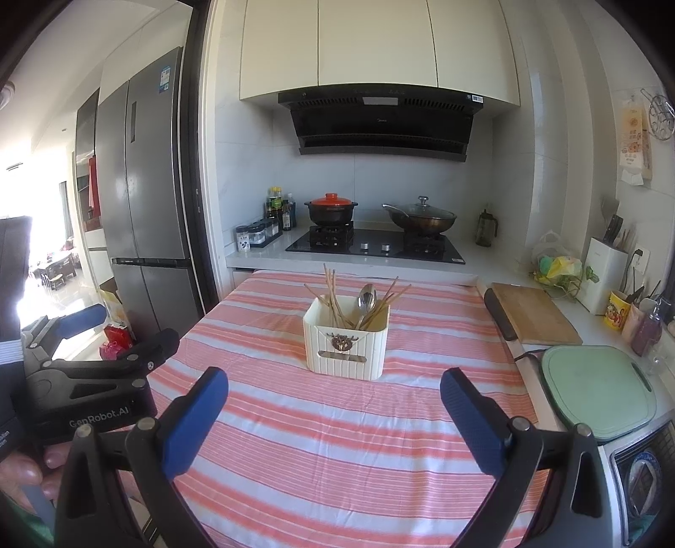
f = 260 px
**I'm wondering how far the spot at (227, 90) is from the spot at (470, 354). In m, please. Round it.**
1.31 m.

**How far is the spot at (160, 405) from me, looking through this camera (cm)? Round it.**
41 cm.

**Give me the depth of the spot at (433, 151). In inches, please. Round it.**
43 in.

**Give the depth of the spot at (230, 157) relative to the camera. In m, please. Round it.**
0.96 m.

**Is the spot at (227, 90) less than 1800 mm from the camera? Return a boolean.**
True

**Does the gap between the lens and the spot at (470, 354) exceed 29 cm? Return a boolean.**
True

